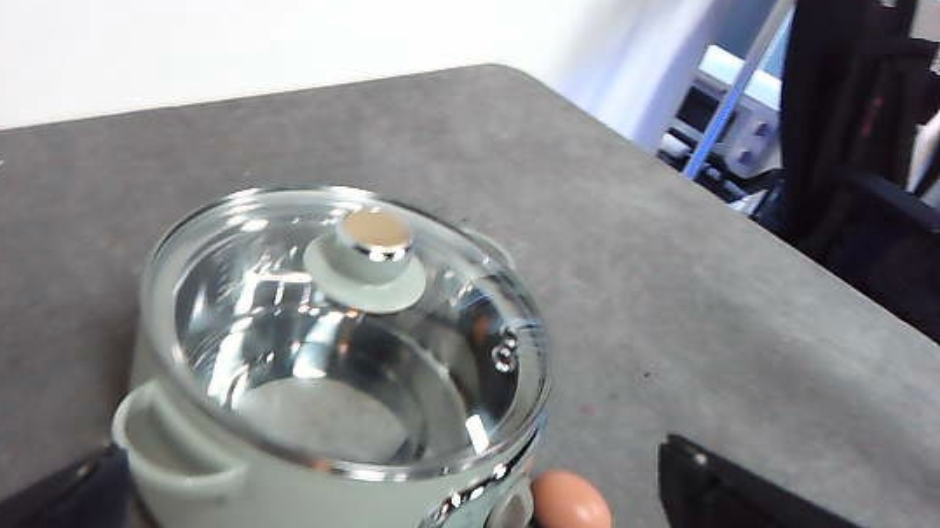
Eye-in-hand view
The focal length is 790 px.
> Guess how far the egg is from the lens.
About 52 centimeters.
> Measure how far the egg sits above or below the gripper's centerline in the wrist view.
24 centimeters down.
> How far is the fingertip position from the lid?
About 44 centimeters.
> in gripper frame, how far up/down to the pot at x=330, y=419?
20 centimeters down.
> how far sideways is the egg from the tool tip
12 centimeters to the right.
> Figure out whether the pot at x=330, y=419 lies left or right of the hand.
Left.
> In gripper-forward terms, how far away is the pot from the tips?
About 39 centimeters.
